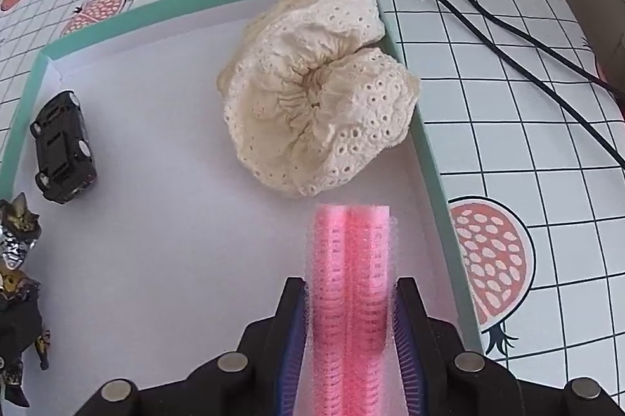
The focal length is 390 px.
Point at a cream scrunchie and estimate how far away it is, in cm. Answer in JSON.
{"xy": [329, 93], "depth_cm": 14.9}
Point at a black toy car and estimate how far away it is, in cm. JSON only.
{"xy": [65, 173], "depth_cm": 15.7}
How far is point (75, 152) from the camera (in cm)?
16.2
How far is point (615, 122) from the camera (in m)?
0.189
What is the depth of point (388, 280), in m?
0.106
